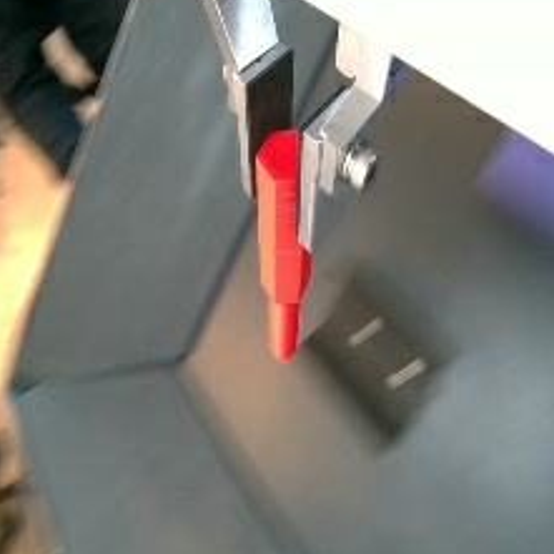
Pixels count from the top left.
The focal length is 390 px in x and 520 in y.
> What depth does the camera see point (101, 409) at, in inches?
20.0in
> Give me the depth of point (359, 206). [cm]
43.2cm
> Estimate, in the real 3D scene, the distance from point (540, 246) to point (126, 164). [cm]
44.3cm
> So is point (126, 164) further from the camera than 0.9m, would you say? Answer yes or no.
No
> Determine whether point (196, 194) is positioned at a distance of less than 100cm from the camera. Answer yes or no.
Yes
